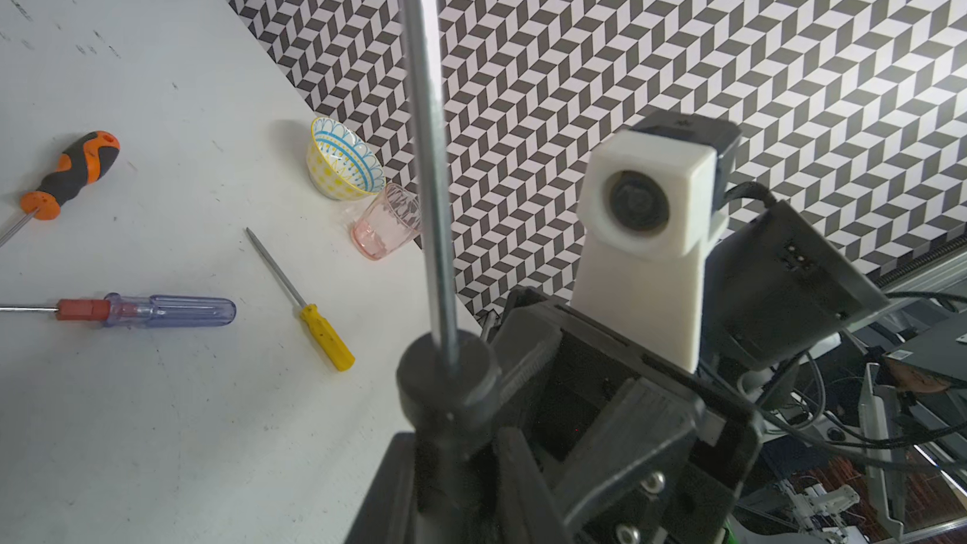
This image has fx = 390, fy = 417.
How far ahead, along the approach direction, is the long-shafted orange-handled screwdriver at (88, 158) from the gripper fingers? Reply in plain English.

The forward distance from the fingertips along the tool axis to the long-shafted orange-handled screwdriver at (88, 158) is 21.0 cm.

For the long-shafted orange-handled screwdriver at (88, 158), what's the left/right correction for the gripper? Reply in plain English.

For the fingers to line up with the long-shafted orange-handled screwdriver at (88, 158), the hand should shift 25.2 cm left.

